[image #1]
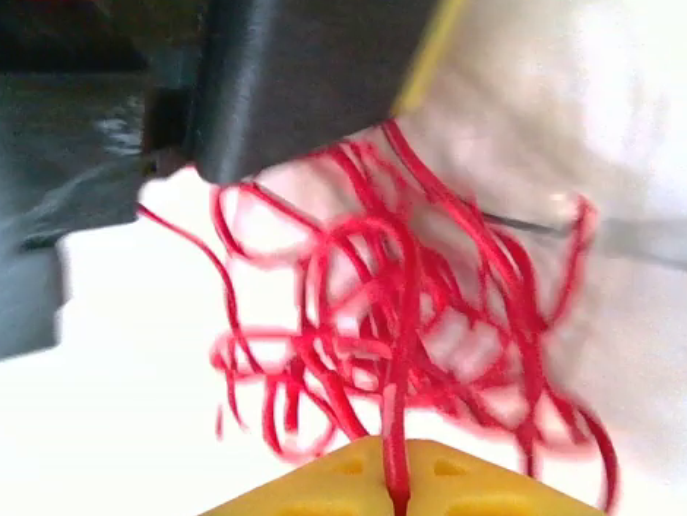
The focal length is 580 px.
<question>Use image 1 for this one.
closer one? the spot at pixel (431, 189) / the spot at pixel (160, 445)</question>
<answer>the spot at pixel (431, 189)</answer>
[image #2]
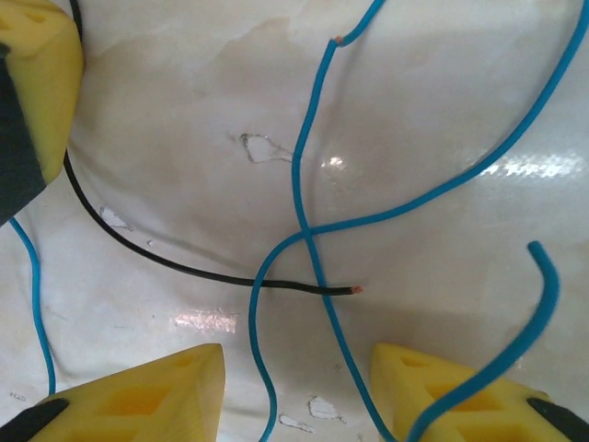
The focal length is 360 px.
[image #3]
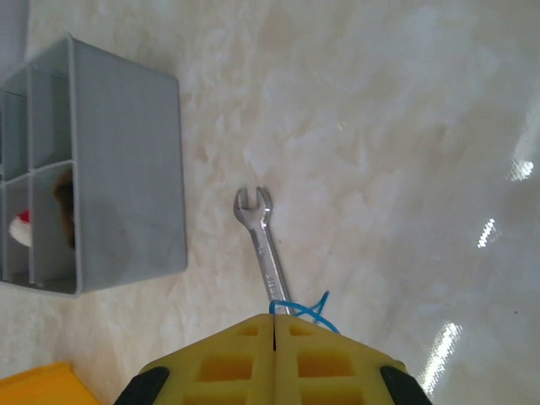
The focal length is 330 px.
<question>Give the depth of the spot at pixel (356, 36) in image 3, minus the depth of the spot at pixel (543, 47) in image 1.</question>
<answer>49 mm</answer>
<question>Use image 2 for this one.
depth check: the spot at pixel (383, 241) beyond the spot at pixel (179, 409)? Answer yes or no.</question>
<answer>yes</answer>
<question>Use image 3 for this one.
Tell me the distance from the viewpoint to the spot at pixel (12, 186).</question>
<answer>256 mm</answer>
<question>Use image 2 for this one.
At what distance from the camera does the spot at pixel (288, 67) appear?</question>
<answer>86 mm</answer>
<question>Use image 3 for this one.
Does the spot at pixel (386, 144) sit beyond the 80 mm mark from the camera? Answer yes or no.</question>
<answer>yes</answer>
